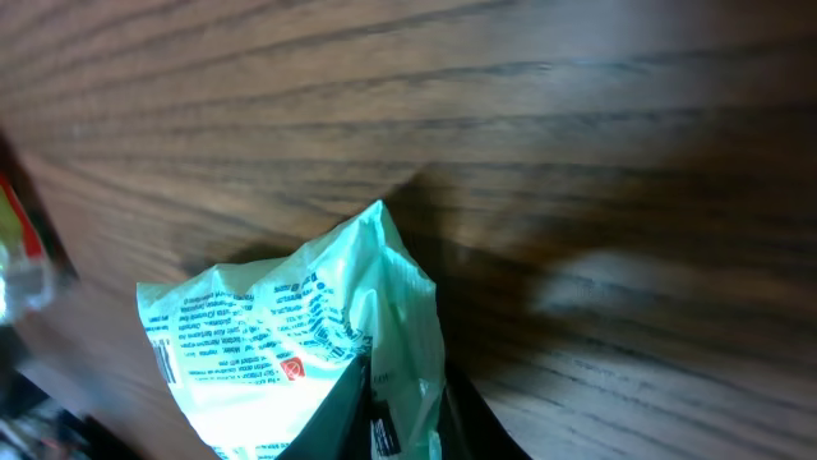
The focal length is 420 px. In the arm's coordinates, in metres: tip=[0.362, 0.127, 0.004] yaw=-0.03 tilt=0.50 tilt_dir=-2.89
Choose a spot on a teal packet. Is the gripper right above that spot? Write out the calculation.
Teal packet: at (259, 330)
Where the gripper would land: (403, 380)
Error right in the image ≈ -0.037 m
Error up in the image ≈ 0.004 m
Image right, in the arm's axes = (cos(yaw), sin(yaw)) = (cos(-0.03), sin(-0.03)) = (1.000, -0.030)
Image up, in the arm's axes = (-sin(yaw), cos(yaw)) = (0.030, 1.000)
Move = error right · image right + error up · image up = -0.037 · (1.000, -0.030) + 0.004 · (0.030, 1.000) = (-0.037, 0.005) m
New position = tip + move = (0.362, 0.127) + (-0.037, 0.005) = (0.325, 0.132) m
Distance to move = √((-0.037)² + 0.005²) = 0.037 m
Lined up (within 0.02 m)? 0.037 ≥ 0.02, so no
